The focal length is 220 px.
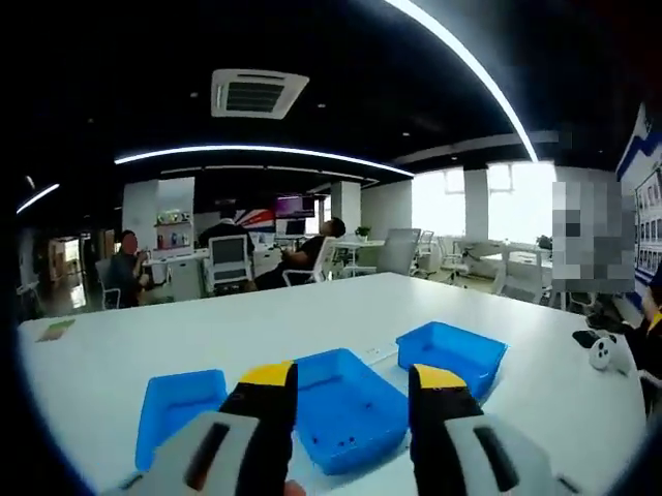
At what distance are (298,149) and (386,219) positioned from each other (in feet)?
8.770

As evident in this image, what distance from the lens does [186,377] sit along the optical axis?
222 mm

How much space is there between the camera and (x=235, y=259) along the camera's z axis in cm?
205.5

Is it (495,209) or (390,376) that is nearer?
(390,376)

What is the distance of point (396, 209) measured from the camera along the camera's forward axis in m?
4.900

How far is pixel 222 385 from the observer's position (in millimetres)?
239

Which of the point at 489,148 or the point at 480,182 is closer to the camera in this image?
the point at 489,148

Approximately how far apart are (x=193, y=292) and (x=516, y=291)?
368.6 cm

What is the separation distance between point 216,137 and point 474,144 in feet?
14.305

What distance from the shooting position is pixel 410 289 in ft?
2.882

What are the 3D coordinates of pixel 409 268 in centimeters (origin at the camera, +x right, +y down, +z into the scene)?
(41.7, 0.5, 143.0)

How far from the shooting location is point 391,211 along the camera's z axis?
5001 millimetres

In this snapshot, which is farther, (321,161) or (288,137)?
(321,161)

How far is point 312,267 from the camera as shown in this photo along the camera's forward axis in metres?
2.024

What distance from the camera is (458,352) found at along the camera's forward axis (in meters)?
0.359

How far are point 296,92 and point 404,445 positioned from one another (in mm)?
2610

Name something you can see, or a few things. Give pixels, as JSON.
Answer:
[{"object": "white controller", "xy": [600, 357]}, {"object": "green card", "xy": [51, 331]}]

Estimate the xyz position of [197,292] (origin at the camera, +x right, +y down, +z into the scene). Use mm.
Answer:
(-2024, 345, 2436)
